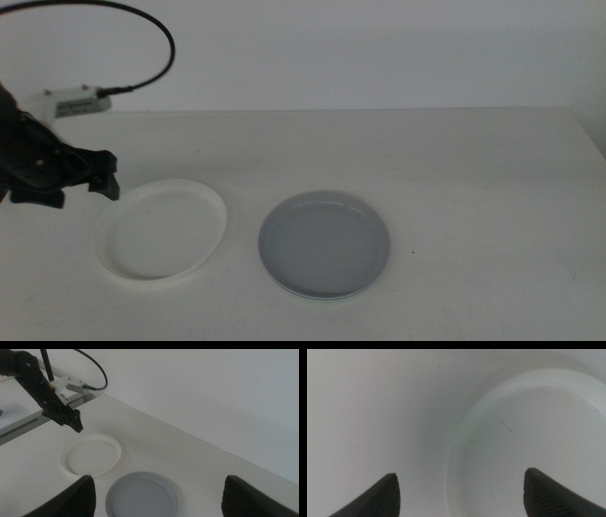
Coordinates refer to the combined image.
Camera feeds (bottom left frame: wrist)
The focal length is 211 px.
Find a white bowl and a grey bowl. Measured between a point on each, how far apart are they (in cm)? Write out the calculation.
White bowl: at (91, 456), depth ≈ 67.5 cm
Grey bowl: at (142, 498), depth ≈ 55.6 cm
Gap across the image ≈ 19.4 cm
Depth gap = 67.5 - 55.6 = 11.9 cm
Straight-line distance = √(gap across the image² + depth gap²) = √(19.4² + 11.9²) = 22.8 cm
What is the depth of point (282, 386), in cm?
50.6
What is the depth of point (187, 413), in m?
0.734
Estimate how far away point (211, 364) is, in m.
0.592
